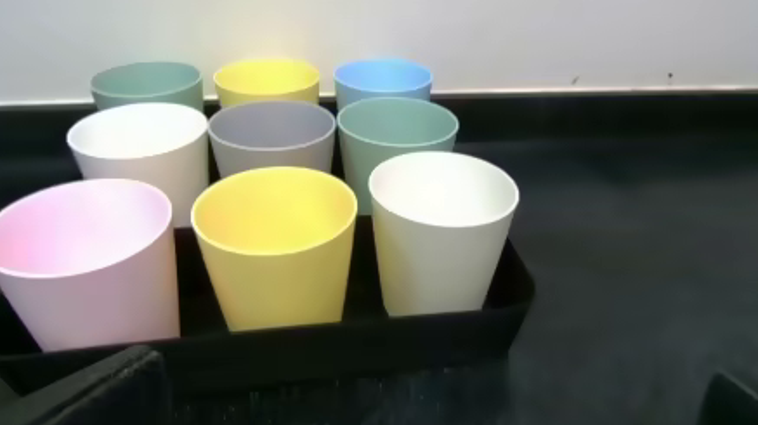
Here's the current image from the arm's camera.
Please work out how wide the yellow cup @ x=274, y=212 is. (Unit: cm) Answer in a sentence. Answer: The physical width of the yellow cup @ x=274, y=212 comes out to 6.2cm.
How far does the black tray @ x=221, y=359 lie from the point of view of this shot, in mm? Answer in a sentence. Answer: The black tray @ x=221, y=359 sits 252mm from the camera.
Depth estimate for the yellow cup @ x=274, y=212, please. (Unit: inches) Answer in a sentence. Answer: Looking through the camera, the yellow cup @ x=274, y=212 is about 11.4in away.
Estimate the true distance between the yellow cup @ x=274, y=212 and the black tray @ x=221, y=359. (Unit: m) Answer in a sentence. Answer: A string stretched from the yellow cup @ x=274, y=212 to the black tray @ x=221, y=359 would measure 0.078m.
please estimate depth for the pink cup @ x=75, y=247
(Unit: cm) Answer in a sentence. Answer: The range from the camera to the pink cup @ x=75, y=247 is 27.2cm.
